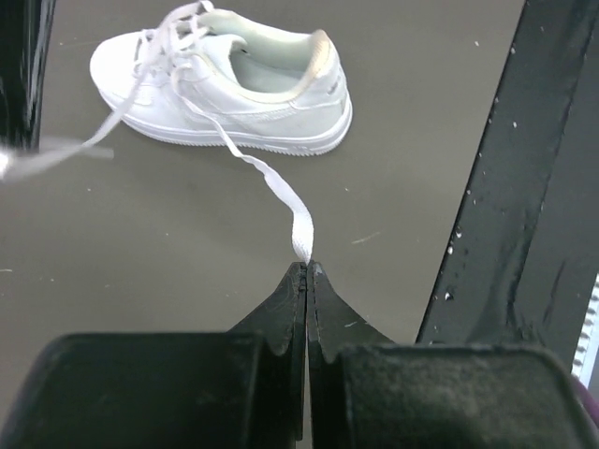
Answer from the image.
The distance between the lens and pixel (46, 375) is 1.3in.
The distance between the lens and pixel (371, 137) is 14.1in.
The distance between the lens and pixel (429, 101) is 13.9in.
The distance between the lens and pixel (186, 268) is 14.4in.
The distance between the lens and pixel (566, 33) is 13.3in.
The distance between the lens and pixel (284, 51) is 11.9in.
